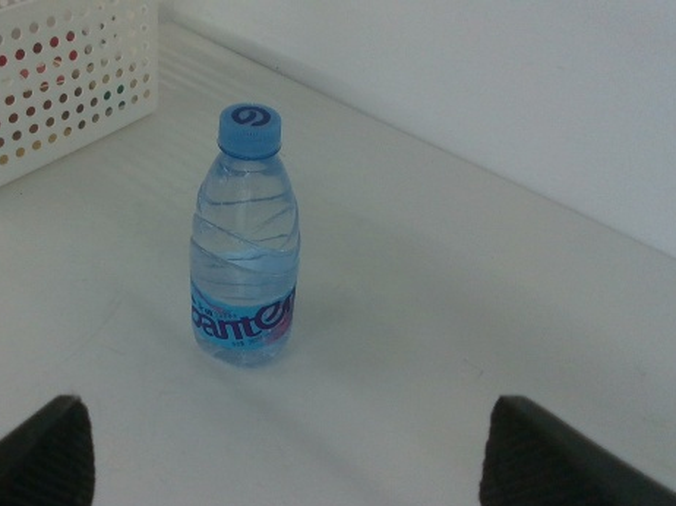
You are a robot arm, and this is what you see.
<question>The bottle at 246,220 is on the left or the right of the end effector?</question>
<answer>left</answer>
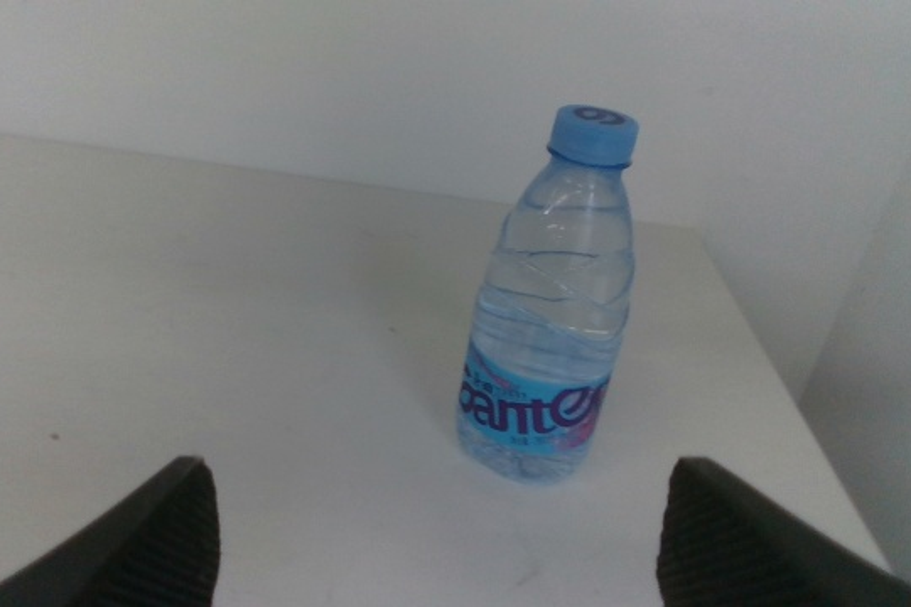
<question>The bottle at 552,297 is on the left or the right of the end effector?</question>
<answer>right</answer>
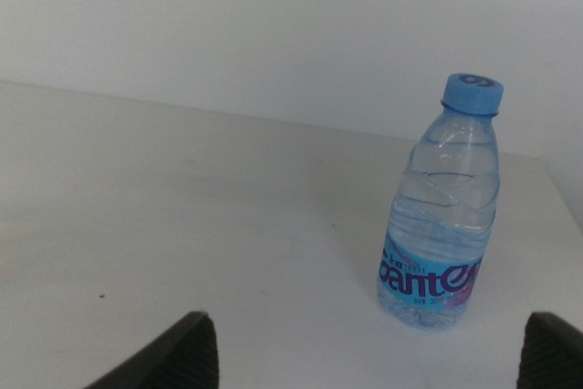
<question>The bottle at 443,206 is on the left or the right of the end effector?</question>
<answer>right</answer>
